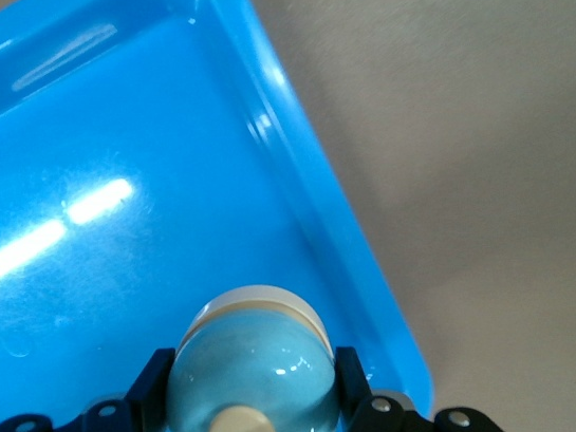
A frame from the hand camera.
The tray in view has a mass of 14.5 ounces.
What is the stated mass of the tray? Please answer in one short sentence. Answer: The tray has a mass of 14.5 ounces.
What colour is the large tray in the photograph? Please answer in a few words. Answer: Bright blue
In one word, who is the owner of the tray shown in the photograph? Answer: Unknown
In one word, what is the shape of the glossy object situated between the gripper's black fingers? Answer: Dome
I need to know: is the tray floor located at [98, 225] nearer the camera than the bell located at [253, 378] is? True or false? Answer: False
